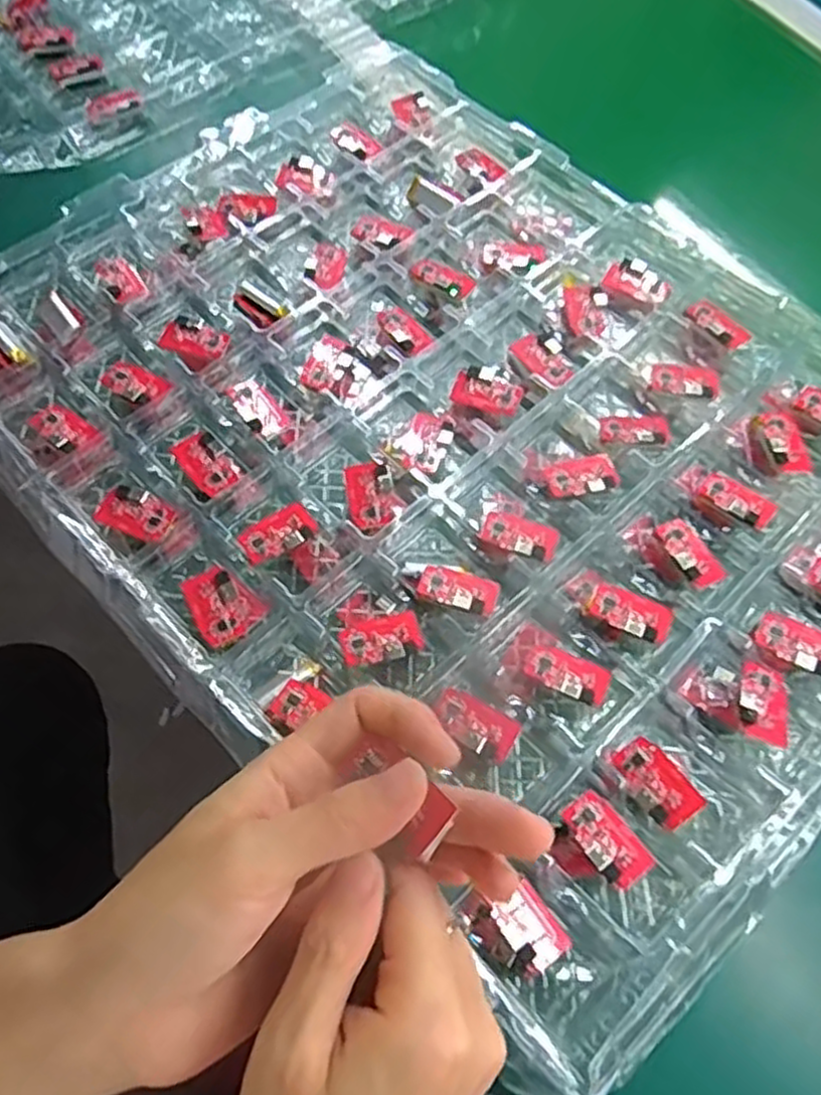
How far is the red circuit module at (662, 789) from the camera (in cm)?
30.5
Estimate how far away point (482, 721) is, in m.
0.32
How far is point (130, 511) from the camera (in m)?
0.35
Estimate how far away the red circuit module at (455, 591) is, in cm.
34.8
